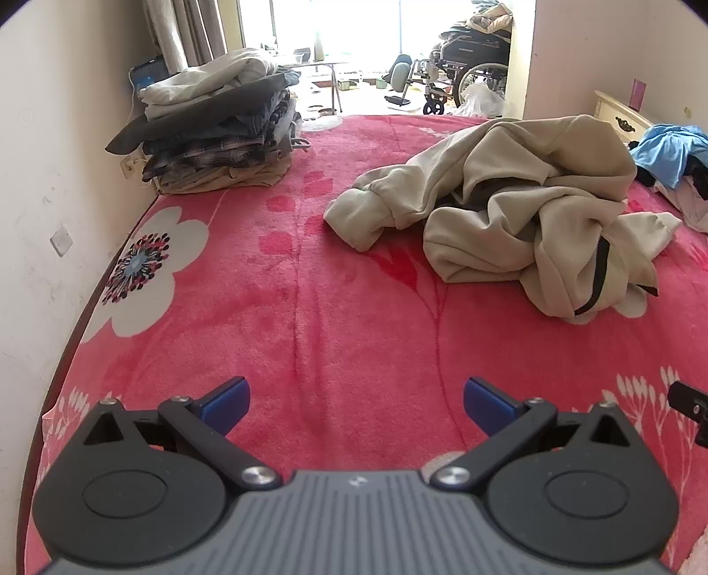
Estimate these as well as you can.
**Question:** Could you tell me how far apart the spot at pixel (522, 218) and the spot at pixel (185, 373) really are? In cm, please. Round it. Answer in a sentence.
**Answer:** From the spot at pixel (522, 218) to the spot at pixel (185, 373) it is 36 centimeters.

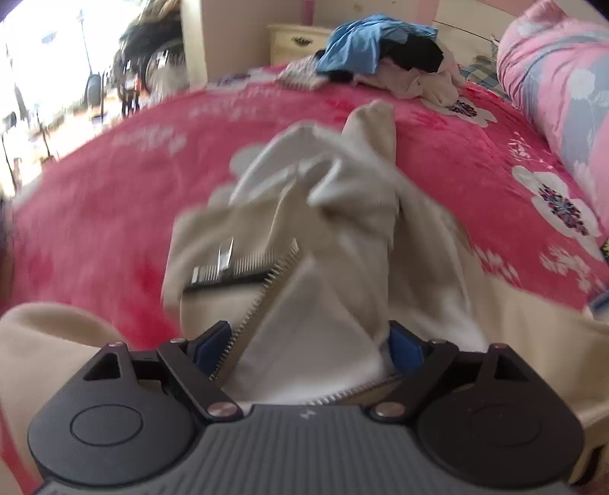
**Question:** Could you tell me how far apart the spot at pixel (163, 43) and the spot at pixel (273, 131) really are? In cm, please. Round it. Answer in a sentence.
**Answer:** From the spot at pixel (163, 43) to the spot at pixel (273, 131) it is 174 centimeters.

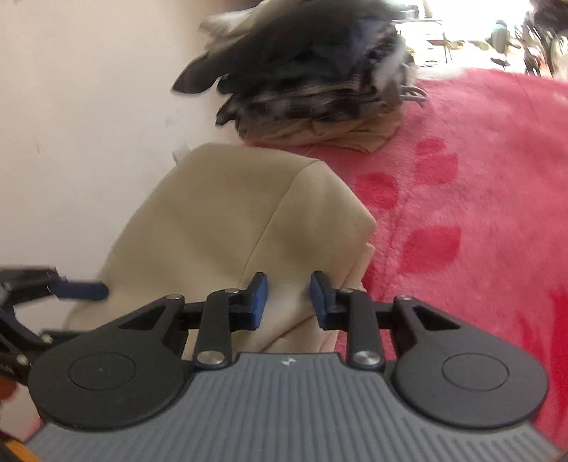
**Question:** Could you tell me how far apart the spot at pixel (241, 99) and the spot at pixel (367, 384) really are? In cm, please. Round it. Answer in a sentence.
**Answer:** From the spot at pixel (241, 99) to the spot at pixel (367, 384) it is 37 centimeters.

